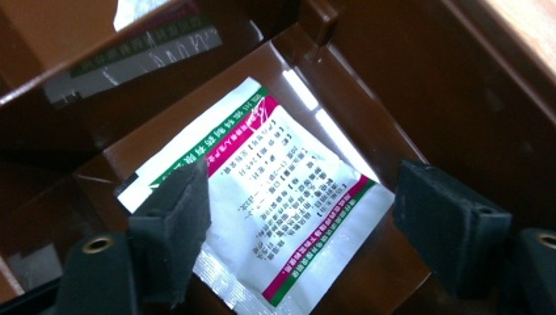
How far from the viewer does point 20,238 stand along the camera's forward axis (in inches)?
2.70

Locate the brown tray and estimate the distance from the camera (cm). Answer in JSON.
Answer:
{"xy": [420, 84], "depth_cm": 10.0}

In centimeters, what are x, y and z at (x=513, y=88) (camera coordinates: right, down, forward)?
(6.2, -1.8, 7.4)

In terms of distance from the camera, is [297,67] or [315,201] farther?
[297,67]

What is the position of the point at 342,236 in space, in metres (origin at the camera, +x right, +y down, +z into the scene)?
(0.024, 0.030, 0.106)

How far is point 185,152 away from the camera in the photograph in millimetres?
111

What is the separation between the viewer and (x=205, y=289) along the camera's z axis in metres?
0.109

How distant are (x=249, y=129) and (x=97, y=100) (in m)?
0.052

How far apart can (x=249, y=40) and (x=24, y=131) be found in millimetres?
83

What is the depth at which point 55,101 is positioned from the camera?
7.8 cm

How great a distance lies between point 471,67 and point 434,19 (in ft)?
0.056

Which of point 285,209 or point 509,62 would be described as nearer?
point 509,62

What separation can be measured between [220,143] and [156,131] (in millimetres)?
29

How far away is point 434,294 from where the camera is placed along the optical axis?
3.98 inches

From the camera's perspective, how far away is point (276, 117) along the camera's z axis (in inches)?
4.48

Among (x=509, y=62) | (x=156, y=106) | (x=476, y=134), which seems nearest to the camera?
(x=509, y=62)

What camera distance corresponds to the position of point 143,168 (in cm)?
10.8

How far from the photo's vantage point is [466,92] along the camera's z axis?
0.086 metres

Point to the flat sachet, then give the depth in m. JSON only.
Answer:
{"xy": [262, 197], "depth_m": 0.108}
